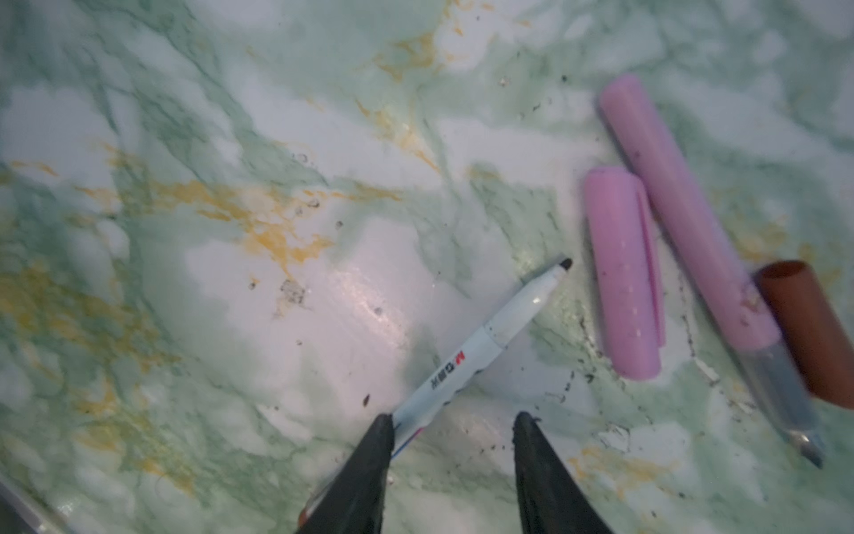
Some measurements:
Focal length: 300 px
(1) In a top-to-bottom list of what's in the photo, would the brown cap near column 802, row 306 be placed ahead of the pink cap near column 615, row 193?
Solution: no
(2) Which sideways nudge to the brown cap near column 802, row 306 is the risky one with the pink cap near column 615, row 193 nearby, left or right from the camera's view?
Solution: left
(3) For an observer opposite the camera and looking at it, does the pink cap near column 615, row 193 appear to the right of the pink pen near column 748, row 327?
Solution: yes
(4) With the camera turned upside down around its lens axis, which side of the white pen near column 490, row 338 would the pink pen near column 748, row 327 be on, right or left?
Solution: left
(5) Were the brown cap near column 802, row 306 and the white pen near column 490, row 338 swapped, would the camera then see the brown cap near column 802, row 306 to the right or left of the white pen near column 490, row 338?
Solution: left
